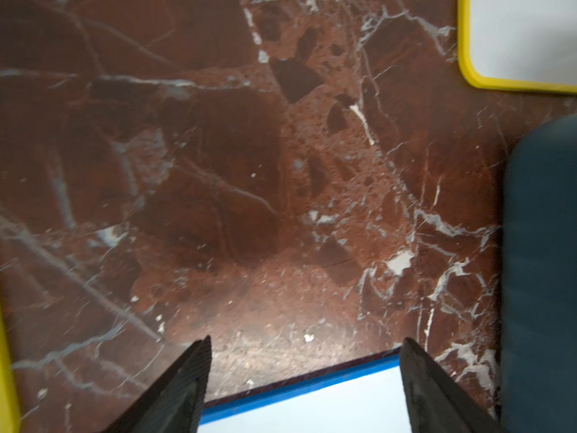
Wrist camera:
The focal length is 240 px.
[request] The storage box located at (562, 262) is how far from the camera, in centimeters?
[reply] 13.9 centimeters
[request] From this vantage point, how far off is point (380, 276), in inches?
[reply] 6.4 inches
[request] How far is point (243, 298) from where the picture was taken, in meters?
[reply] 0.143 meters
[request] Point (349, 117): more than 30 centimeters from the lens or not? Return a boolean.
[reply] false
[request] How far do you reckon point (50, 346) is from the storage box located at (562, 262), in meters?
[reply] 0.286 meters
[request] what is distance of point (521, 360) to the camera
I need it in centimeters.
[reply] 16.1 centimeters
